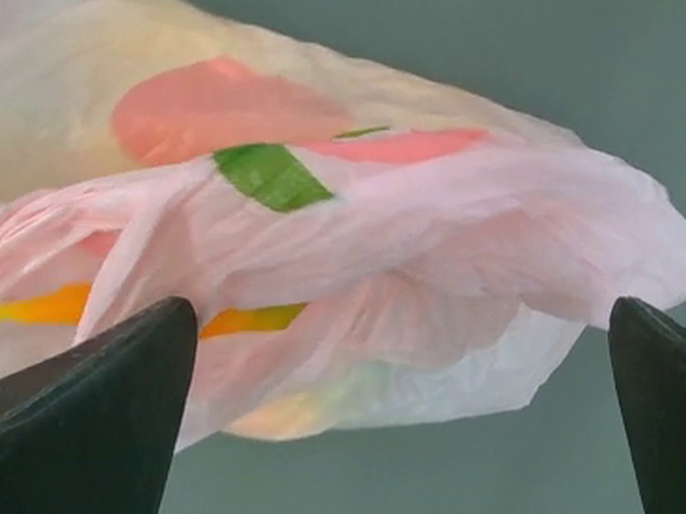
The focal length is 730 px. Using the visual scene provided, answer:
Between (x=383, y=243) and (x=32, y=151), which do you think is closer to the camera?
(x=383, y=243)

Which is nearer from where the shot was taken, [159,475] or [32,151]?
[159,475]

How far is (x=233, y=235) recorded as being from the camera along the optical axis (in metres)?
0.142

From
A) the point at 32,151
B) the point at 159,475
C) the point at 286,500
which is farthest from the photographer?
the point at 286,500

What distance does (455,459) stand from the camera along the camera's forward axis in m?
0.336

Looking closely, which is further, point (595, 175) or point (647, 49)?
point (647, 49)

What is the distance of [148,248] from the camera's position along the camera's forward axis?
0.470 ft

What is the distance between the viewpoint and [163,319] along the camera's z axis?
5.20 inches

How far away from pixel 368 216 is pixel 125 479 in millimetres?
61

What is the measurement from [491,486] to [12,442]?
0.935 ft

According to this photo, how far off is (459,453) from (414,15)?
0.209m

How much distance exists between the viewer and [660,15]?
13.87 inches

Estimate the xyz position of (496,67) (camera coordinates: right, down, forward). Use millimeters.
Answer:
(76, -93, 349)

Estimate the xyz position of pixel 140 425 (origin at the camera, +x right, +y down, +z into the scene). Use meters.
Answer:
(-0.032, 0.027, 0.123)

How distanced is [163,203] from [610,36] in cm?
28.5

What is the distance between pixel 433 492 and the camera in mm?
335

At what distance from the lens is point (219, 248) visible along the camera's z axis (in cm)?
14.3

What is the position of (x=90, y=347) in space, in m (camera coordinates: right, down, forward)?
(-0.038, 0.013, 0.116)

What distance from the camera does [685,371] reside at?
0.345ft

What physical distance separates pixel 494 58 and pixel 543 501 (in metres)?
0.212

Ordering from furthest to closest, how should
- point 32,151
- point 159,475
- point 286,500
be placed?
1. point 286,500
2. point 32,151
3. point 159,475

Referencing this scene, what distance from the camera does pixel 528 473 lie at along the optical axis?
1.103 feet

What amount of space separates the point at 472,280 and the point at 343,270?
0.099 ft
